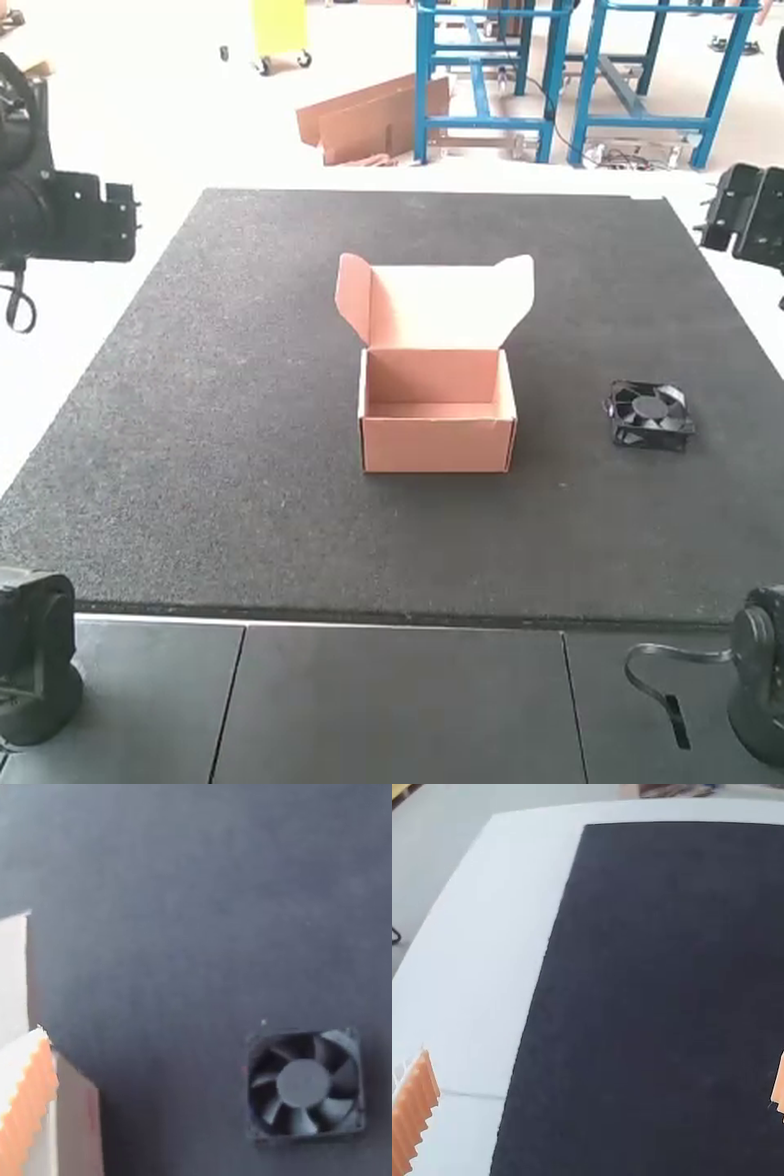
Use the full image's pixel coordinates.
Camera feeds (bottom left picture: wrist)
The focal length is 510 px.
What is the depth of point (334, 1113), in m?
0.373
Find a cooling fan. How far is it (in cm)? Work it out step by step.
Pixel: (306, 1084)
Edges: (247, 1088), (362, 1082)
Span in the image = sqrt((362 - 247)**2 + (1088 - 1082)**2) = 115 px
Physical span ~ 9.2 cm
Distance = focal length * physical span / span in the image = 510 * 9.2 / 115 = 40.8 cm
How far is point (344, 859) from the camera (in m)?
0.563
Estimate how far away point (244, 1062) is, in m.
0.444
